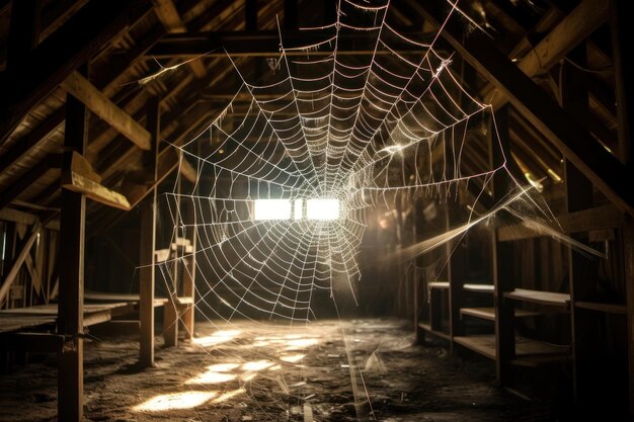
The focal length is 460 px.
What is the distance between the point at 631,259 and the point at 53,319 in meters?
5.94

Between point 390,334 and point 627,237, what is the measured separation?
7.64 meters

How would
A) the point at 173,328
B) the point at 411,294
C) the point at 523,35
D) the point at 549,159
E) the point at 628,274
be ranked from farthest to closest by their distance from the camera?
the point at 411,294, the point at 173,328, the point at 549,159, the point at 523,35, the point at 628,274

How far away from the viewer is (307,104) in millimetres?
9375

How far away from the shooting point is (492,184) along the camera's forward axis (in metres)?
5.96

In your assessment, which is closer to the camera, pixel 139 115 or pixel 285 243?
pixel 139 115

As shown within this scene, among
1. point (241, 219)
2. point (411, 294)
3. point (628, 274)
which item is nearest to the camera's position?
point (628, 274)

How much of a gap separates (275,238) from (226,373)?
7.86 meters

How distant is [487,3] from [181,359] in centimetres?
688

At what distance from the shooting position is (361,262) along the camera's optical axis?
14.5 metres

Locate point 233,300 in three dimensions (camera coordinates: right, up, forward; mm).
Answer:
(-2514, -2681, 13805)

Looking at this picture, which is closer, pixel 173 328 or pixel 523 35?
pixel 523 35

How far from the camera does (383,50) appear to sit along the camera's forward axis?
5.70 m

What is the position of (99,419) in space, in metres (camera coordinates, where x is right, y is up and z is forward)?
(-2.20, -2.11, 4.64)

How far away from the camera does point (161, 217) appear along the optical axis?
12750 mm

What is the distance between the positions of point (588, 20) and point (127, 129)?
537cm

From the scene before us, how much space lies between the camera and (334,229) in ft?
43.5

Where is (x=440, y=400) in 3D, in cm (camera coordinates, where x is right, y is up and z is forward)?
(142, -218, 528)

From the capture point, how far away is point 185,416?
15.3 ft

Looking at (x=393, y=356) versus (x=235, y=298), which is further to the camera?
(x=235, y=298)

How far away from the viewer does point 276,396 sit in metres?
5.38

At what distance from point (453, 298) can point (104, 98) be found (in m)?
5.82

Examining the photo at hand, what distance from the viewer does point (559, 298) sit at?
5.35m
